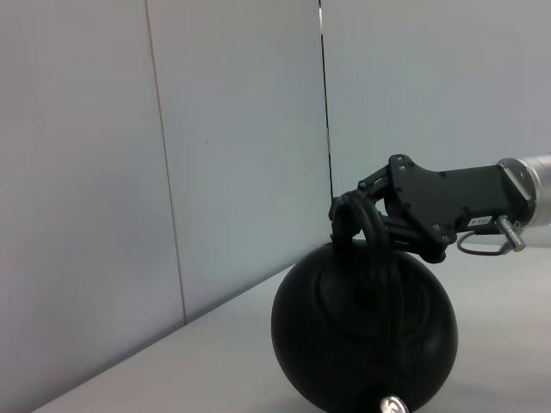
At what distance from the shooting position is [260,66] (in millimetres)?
759

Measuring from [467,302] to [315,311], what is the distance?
0.345 meters

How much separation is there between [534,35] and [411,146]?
236mm

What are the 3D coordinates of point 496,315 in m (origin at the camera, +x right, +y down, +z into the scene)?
(0.245, 0.116, 0.572)

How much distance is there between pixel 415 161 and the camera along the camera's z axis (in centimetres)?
88.3

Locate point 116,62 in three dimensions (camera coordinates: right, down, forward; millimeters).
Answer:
(-157, -150, 542)

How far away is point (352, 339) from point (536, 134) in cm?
60.4

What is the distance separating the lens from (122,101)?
1.803 feet

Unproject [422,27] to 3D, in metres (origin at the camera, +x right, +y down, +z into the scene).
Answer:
(0.238, -0.283, 0.825)

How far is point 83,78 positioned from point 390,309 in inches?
14.46

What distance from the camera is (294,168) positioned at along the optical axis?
853 millimetres

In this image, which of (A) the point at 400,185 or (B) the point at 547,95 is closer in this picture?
(A) the point at 400,185

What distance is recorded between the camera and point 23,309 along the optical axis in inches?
18.43

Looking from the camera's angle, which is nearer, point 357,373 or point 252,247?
point 357,373

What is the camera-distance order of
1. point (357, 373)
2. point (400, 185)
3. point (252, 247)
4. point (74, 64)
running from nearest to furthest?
point (357, 373) → point (400, 185) → point (74, 64) → point (252, 247)

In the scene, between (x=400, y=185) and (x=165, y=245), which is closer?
(x=400, y=185)

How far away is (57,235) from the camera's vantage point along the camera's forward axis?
19.40 inches

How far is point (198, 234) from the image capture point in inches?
25.94

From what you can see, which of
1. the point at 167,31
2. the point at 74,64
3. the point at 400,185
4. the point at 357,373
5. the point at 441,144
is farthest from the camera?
the point at 441,144

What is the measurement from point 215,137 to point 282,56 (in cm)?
21.3

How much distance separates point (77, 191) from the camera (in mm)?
510

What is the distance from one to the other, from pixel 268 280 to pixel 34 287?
36.3 centimetres

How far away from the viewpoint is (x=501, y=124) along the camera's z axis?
80.2 centimetres
